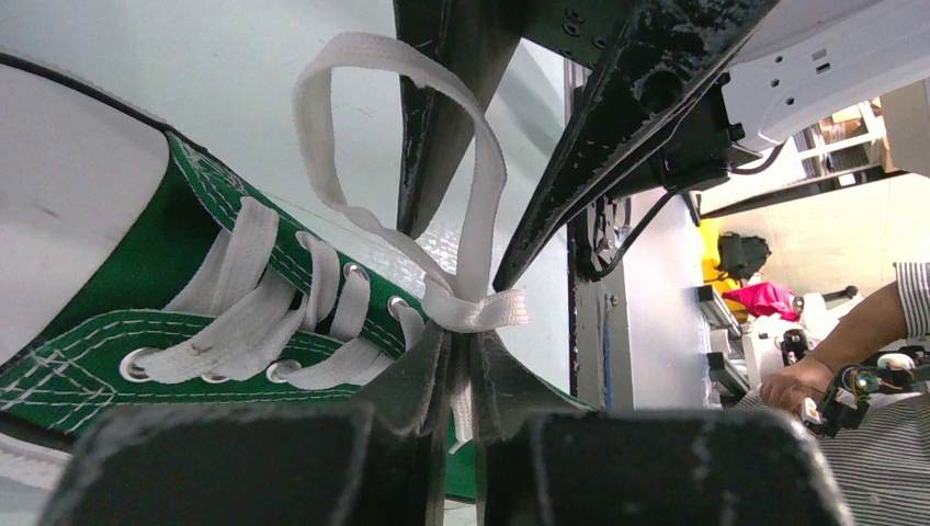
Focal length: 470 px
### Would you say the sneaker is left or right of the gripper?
Left

